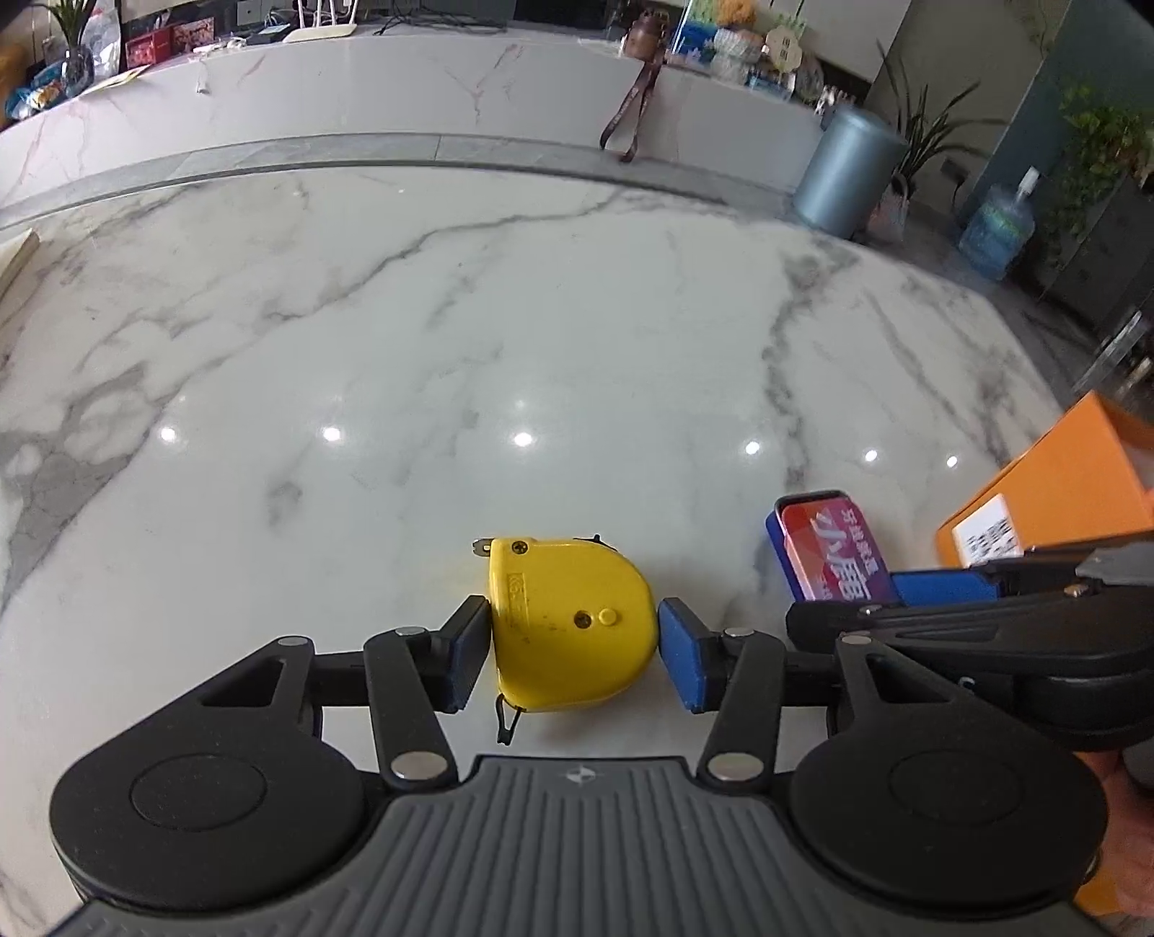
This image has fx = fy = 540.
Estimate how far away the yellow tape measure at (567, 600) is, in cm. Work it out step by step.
True size ≈ 5.0 cm
Edges: (560, 538), (581, 708)
Apparent size = √((581 − 560)² + (708 − 538)²) = 171 px
Depth = focal length × true size / apparent size = 540 × 5.0 / 171 = 15.8 cm
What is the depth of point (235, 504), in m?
0.170
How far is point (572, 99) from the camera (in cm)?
121.6
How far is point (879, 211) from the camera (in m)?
1.407
